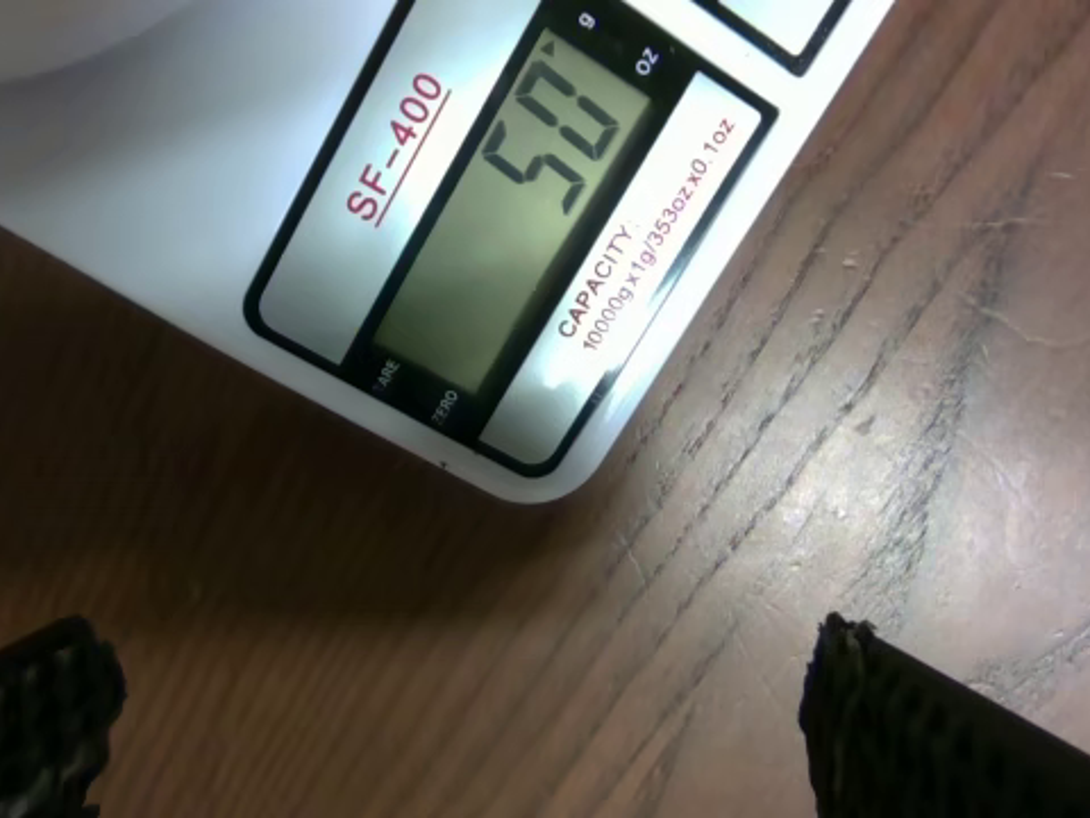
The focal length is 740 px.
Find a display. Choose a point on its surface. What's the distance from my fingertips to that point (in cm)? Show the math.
Where the fingertips would meet: pixel (460, 671), depth ≈ 9.5 cm
Display: pixel (571, 112), depth ≈ 11.1 cm
Forward = object depth - fingertip depth = 11.1 - 9.5 = 1.6 cm
Right of the fingertips ≈ 1.7 cm
Down from the fingertips ≈ -7.9 cm
Straight-line distance = sqrt(forward^2 + right^2 + down^2) = sqrt(1.6^2 + 1.7^2 + (-7.9)^2) = 8.2 cm
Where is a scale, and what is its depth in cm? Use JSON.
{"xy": [425, 194], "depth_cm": 11.2}
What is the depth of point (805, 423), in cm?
13.7
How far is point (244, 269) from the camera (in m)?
0.113
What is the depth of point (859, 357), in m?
0.135
